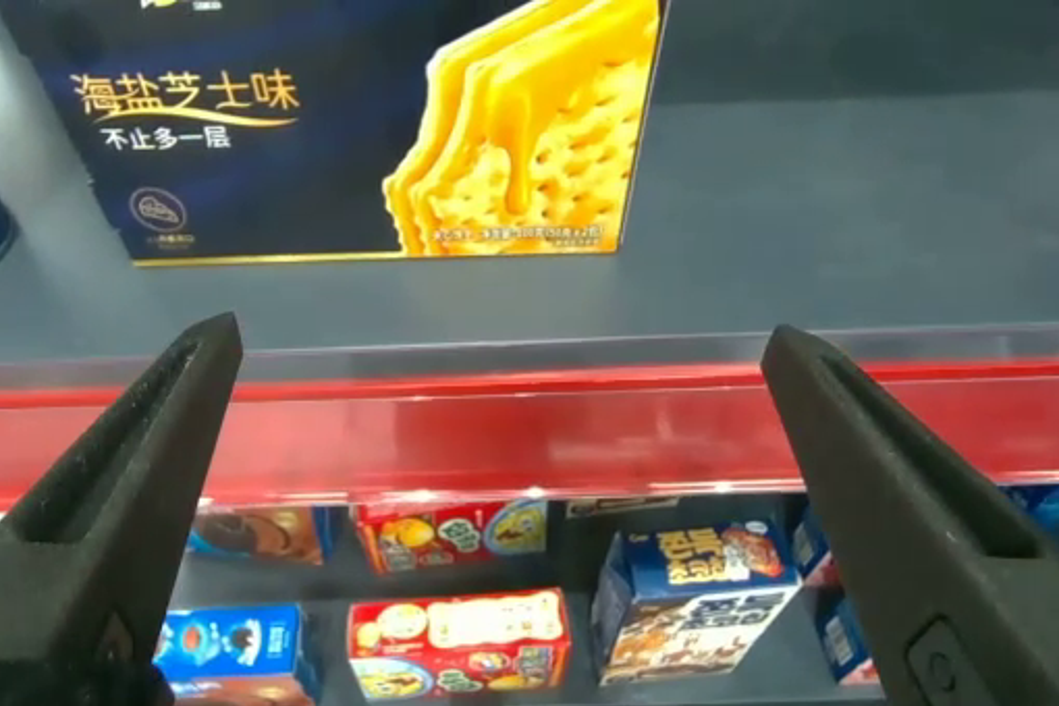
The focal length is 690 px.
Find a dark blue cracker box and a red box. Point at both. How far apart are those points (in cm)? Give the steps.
Dark blue cracker box: at (700, 582), depth ≈ 40.6 cm
Red box: at (482, 642), depth ≈ 45.1 cm
Gap across the image ≈ 13.8 cm
Depth gap = 45.1 − 40.6 = 4.5 cm
Straight-line distance = √(gap across the image² + depth gap²) = √(13.8² + 4.5²) = 14.5 cm
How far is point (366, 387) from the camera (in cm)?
18.9
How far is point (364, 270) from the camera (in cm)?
21.5
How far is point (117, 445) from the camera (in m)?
0.093
